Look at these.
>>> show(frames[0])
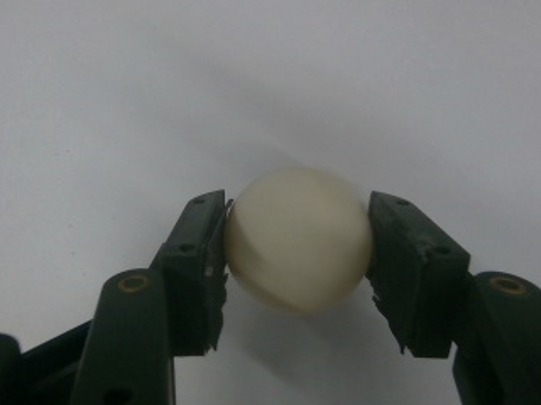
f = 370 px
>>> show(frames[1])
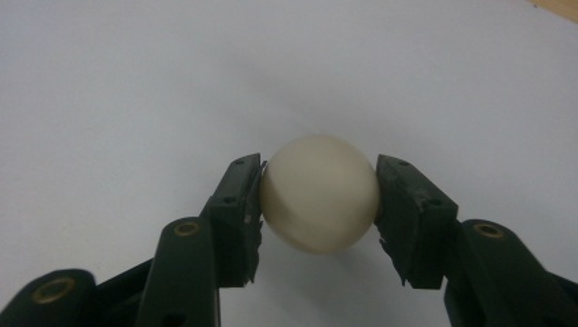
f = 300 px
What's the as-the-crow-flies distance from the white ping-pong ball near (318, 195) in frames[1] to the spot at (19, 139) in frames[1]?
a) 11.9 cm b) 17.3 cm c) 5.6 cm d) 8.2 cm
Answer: b
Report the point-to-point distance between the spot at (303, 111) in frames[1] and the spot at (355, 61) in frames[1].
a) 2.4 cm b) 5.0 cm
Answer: b
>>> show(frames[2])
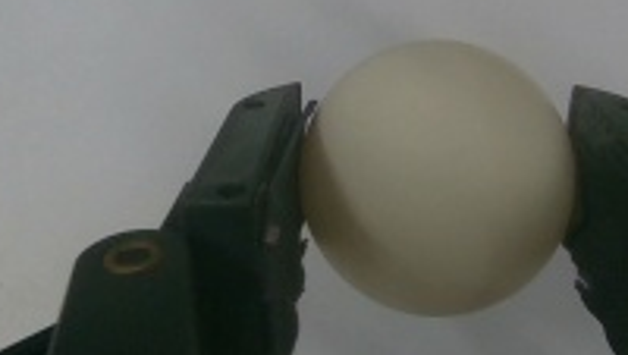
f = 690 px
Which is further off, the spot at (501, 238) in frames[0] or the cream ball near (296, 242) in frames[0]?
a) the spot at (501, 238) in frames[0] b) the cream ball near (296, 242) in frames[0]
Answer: a
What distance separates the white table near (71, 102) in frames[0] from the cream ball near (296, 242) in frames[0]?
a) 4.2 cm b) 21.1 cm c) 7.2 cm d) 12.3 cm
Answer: d
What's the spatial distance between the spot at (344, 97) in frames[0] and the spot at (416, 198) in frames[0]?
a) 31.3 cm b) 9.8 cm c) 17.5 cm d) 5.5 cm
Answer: d
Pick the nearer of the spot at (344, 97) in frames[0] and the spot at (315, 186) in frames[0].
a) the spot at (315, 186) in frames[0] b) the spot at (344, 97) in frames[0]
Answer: a
